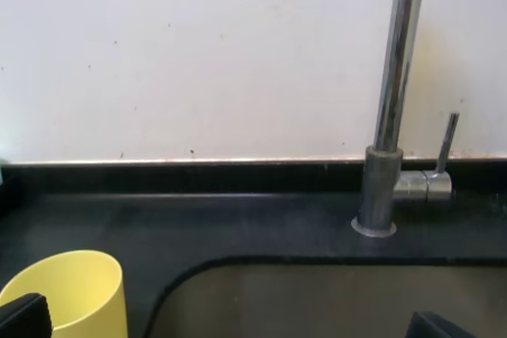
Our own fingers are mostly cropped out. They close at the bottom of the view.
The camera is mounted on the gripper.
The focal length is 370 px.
Relative to my fingers, the faucet is on my right.
The yellow cup @ (x=75, y=277) sits 21 cm from the gripper's fingertips.
Ignoring sideways offset, the faucet is ahead of the fingertips along the approach axis by 29 cm.
